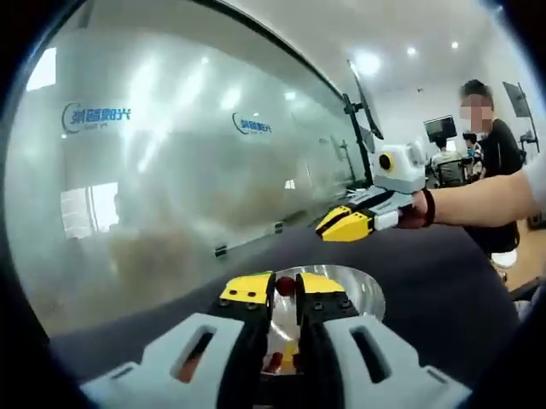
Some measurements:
foreground pick, the steel bowl located at (x=358, y=294) vs the small dark red candy located at (x=284, y=285):
The small dark red candy.
Distance (point (x=402, y=74), the steel bowl located at (x=358, y=294)):
390 cm.
range to point (x=316, y=269):
27 cm.
point (x=301, y=112) vs point (x=256, y=127) depth delta:
42 cm.
Euclidean point (x=256, y=127)–the small dark red candy located at (x=284, y=285):
80 cm.
viewer distance to point (x=339, y=169):
176 cm.
sensor-to-point (x=402, y=74) distance:
219 cm.
farther of point (x=370, y=265) and point (x=303, y=163):
Point (x=303, y=163).
